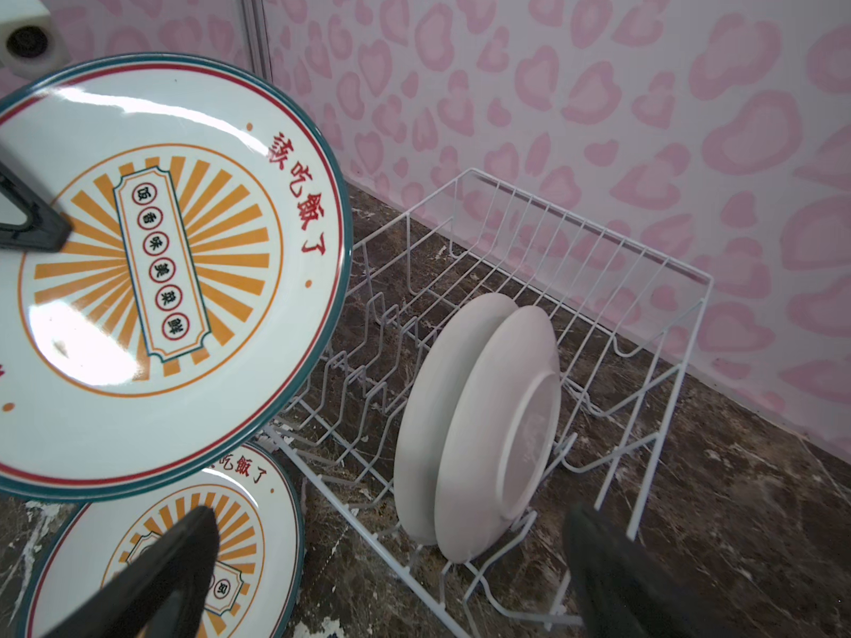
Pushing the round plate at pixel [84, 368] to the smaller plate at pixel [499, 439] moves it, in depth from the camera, farther
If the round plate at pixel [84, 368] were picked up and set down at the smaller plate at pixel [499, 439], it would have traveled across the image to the right.
